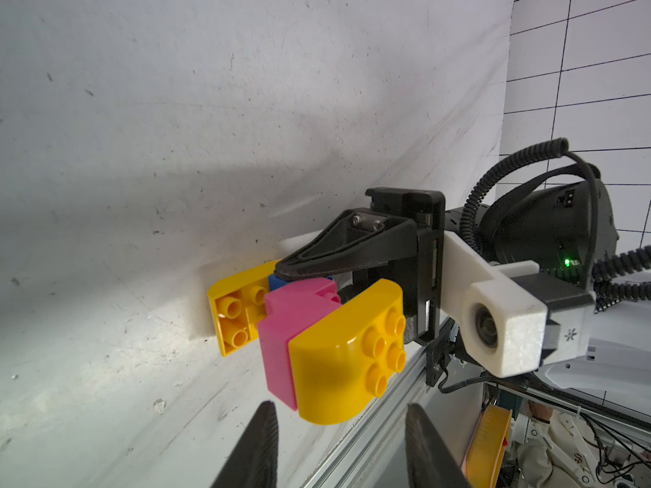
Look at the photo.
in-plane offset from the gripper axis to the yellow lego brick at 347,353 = 0 mm to the right, 14 mm up
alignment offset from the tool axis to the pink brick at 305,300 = 19 mm to the left, 11 mm up
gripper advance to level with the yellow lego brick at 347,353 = 12 mm
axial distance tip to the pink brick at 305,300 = 47 mm
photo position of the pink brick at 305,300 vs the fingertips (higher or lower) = higher
